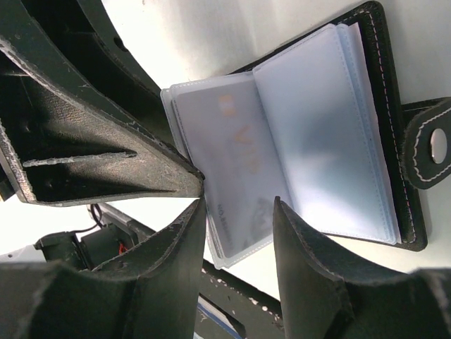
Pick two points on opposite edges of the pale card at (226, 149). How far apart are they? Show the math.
True size ≈ 9.0 cm
Edges: (205, 80), (257, 249)
Size in the image = √((257 - 205)² + (249 - 80)²) = 177 px
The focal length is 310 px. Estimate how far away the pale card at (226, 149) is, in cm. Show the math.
Distance from the camera = focal length × true size / size in the image = 310 × 9.0 / 177 = 15.8 cm
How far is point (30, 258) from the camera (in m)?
0.446
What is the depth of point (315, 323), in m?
0.065
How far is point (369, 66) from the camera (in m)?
0.120
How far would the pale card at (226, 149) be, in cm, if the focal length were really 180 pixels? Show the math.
Distance from the camera = focal length × true size / size in the image = 180 × 9.0 / 177 = 9.2 cm
